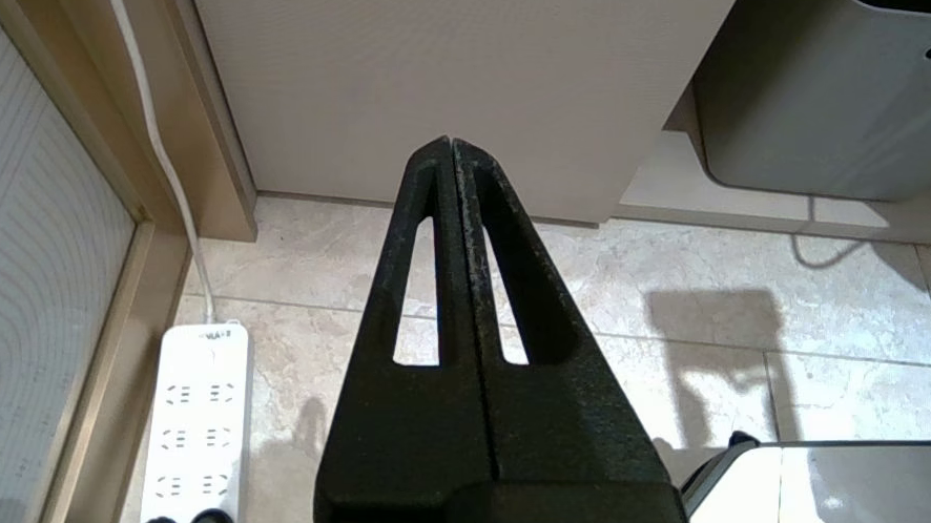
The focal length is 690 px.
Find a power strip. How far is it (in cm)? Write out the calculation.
Position in the image: (198, 422)
Edges: (150, 425), (246, 431)
Size in pixels = √((246 - 150)² + (431 - 425)²) = 96 px
Physical size ≈ 9.4 cm
Distance from the camera = focal length × physical size / size in pixels = 690 × 9.4 / 96 = 67.6 cm
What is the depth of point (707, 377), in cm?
72.3
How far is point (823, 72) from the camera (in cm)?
60.0
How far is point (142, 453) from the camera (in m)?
0.681
